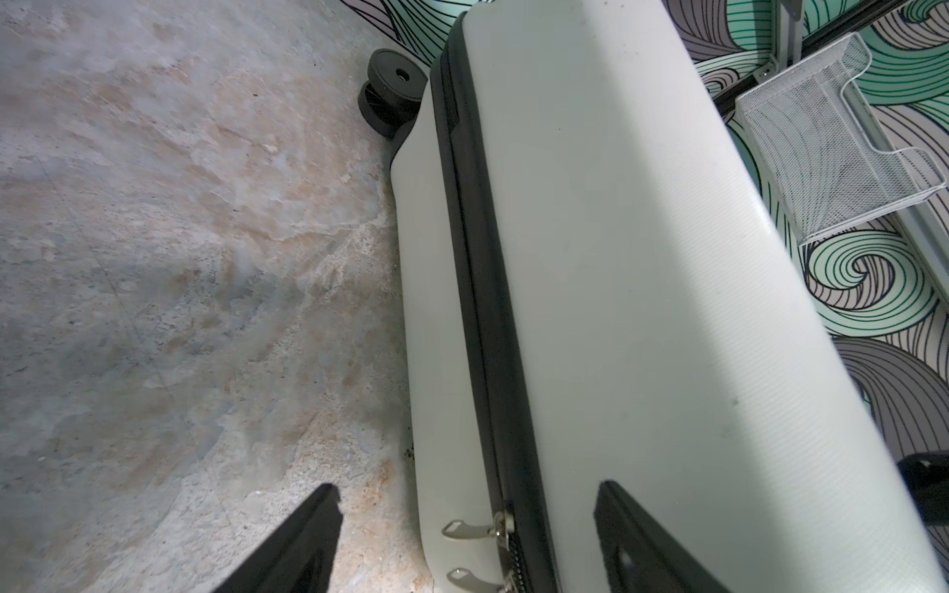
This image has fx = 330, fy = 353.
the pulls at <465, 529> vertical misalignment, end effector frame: 7.7 centimetres down
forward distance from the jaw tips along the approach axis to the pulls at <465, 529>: 3.4 centimetres
